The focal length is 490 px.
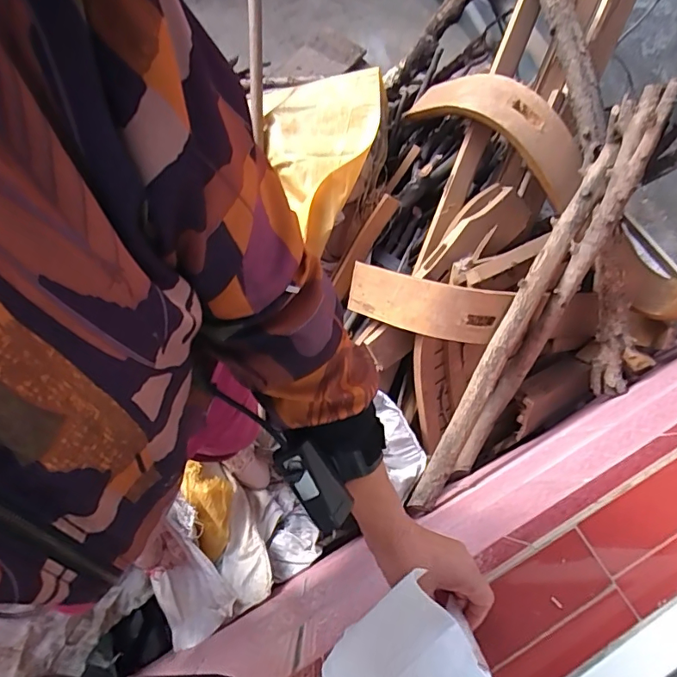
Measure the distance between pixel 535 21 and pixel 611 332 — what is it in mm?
733

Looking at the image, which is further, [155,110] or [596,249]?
[596,249]

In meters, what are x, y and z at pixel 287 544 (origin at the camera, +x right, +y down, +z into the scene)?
(-0.132, 0.531, 1.255)

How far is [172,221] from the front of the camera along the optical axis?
0.23 metres

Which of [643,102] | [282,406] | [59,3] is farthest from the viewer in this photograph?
[643,102]

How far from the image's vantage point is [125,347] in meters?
0.22

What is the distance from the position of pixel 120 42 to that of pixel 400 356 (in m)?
1.00

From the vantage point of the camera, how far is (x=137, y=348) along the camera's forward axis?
22.6cm

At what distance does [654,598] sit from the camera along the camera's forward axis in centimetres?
48.7

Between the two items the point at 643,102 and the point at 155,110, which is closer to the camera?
the point at 155,110

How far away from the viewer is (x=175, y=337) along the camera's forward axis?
0.799ft

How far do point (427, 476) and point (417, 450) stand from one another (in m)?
0.12

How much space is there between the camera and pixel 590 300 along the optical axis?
4.094 feet

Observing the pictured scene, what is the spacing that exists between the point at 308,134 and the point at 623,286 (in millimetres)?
795

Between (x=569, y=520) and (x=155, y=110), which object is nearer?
(x=155, y=110)

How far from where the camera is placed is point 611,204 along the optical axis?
930mm

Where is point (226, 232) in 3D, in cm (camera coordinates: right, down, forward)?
(-6.1, -5.7, 26.2)

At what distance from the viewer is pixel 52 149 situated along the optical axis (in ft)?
0.56

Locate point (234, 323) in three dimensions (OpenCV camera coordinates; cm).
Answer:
(-6.9, -1.0, 32.5)

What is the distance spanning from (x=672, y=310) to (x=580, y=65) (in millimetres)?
562

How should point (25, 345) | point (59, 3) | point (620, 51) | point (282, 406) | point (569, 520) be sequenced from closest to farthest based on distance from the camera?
1. point (59, 3)
2. point (25, 345)
3. point (282, 406)
4. point (569, 520)
5. point (620, 51)

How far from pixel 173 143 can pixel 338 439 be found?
0.826ft

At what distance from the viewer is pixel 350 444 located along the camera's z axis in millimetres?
387
